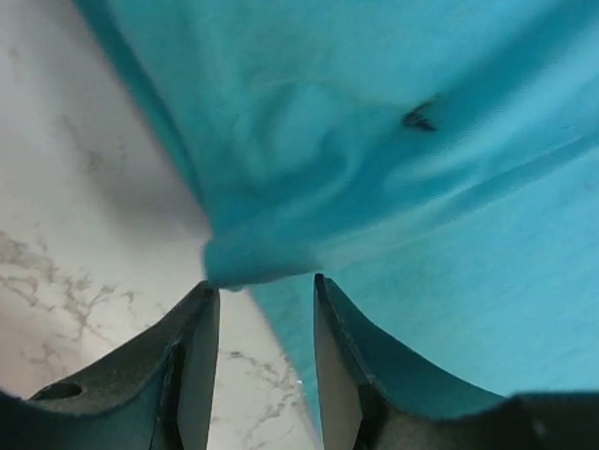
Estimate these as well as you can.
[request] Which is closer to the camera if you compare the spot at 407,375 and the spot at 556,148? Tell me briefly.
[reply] The spot at 407,375 is closer to the camera.
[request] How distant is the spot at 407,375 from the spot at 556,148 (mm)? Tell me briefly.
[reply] 120 millimeters or so.
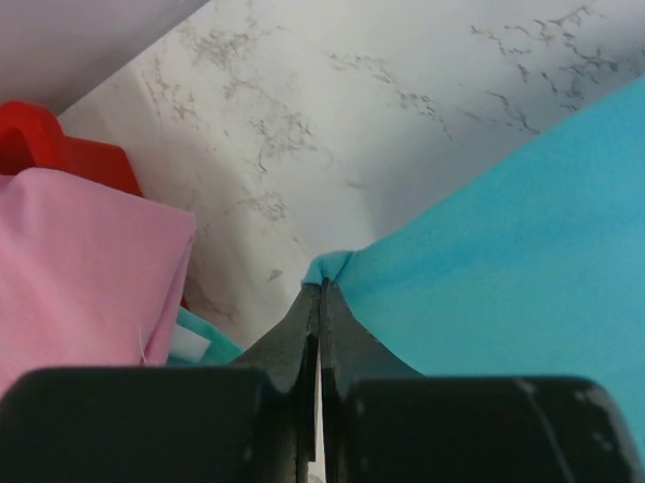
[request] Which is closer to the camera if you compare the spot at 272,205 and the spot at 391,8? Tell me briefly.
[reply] The spot at 391,8 is closer to the camera.
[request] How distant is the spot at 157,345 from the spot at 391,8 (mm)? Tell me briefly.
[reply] 212 millimeters or so.
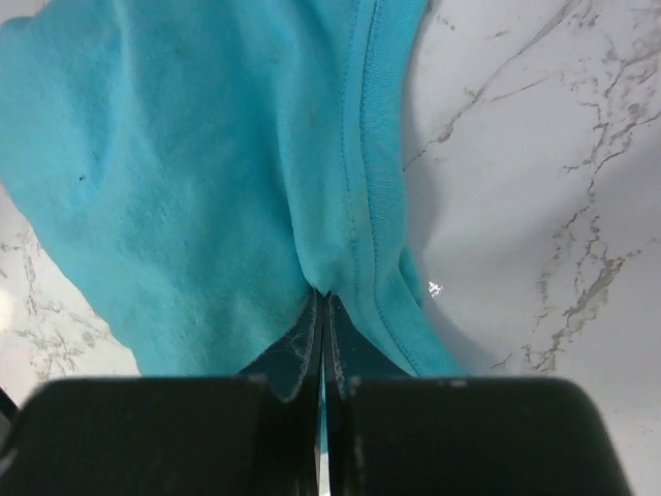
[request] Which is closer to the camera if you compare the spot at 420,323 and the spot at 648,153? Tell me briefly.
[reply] The spot at 648,153 is closer to the camera.
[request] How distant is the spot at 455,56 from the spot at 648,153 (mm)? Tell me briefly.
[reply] 67 millimeters or so.
